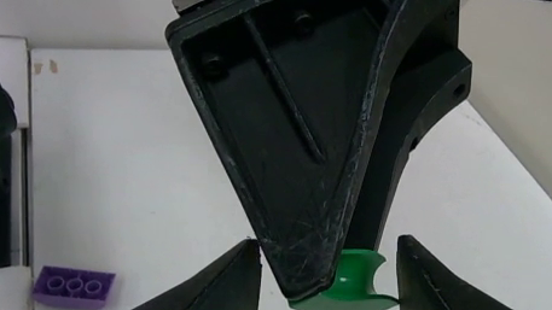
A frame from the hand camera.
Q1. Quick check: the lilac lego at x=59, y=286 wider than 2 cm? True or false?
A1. True.

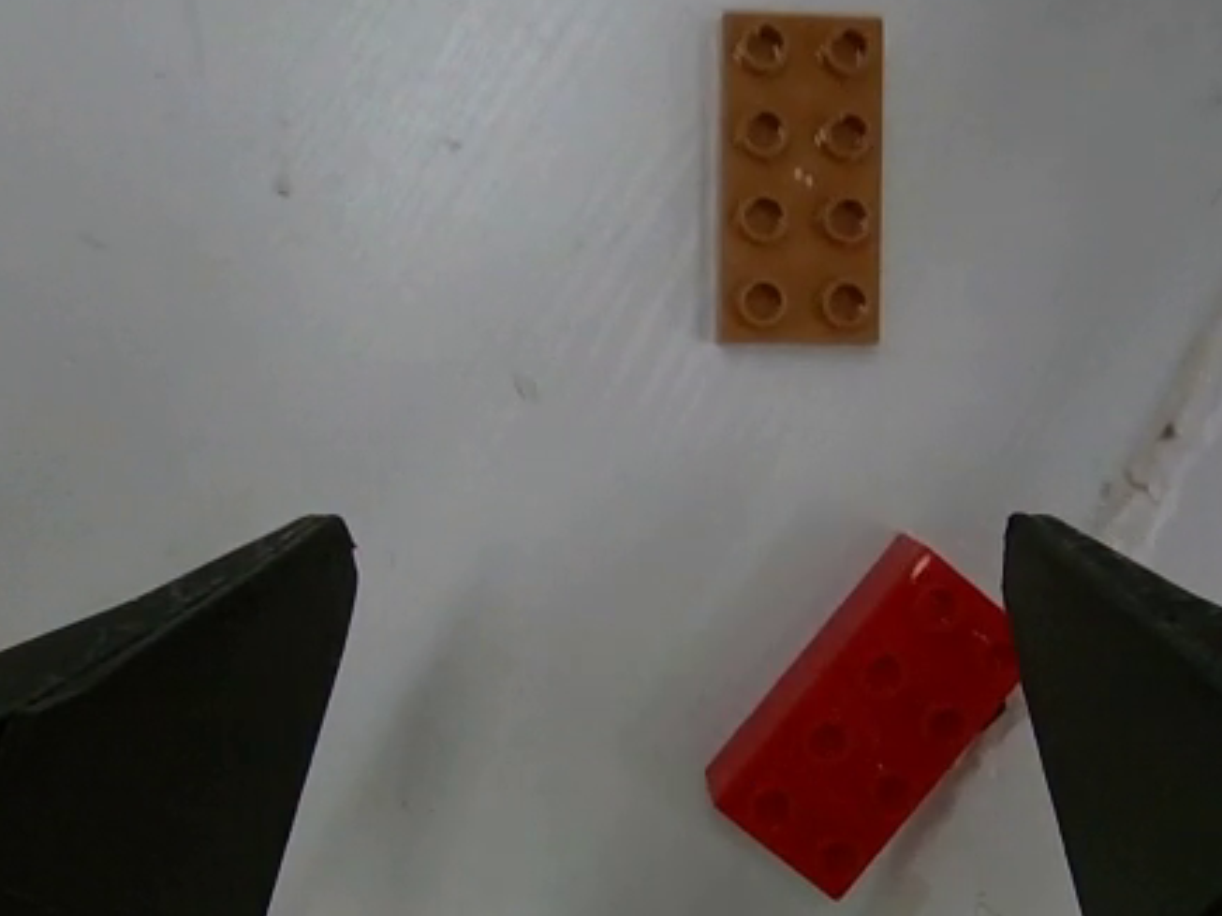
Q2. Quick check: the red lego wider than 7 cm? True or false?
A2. False.

